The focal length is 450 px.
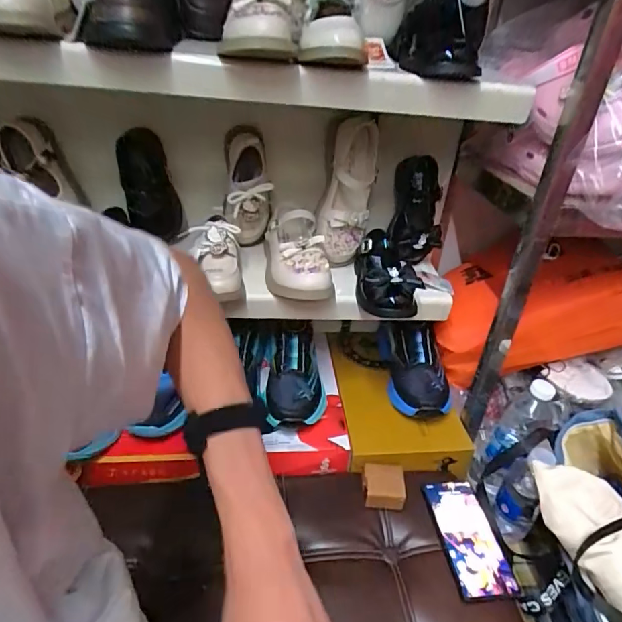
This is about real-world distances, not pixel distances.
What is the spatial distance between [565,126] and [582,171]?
0.056m

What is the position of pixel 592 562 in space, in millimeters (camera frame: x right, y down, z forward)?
(319, 284, 513)

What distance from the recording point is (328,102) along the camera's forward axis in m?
0.510

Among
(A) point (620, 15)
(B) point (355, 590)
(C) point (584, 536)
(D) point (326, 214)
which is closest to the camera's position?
(A) point (620, 15)

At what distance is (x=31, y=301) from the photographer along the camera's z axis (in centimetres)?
19.5

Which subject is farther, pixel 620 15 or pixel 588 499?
pixel 588 499

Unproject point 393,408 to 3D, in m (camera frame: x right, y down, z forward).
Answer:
(0.141, 0.167, 0.773)

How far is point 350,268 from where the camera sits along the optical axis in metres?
0.750

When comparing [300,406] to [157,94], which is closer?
[157,94]

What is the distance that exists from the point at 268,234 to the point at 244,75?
28.3cm

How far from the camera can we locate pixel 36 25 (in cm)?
48.4

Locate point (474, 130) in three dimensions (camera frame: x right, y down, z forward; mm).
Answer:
(249, -275, 690)

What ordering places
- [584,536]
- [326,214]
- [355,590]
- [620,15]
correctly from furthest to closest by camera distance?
[326,214]
[355,590]
[584,536]
[620,15]

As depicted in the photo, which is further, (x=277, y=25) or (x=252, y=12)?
(x=277, y=25)

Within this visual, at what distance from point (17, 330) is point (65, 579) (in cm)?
27.6

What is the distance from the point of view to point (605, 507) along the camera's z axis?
1.782 feet

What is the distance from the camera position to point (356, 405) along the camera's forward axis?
33.11 inches

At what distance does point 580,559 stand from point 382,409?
35.6cm

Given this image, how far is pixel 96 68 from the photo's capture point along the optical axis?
492 mm

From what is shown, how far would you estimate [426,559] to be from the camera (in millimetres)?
598

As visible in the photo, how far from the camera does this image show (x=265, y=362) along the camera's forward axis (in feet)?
2.821

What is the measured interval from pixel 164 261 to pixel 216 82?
0.250m

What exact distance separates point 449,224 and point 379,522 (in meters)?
0.525
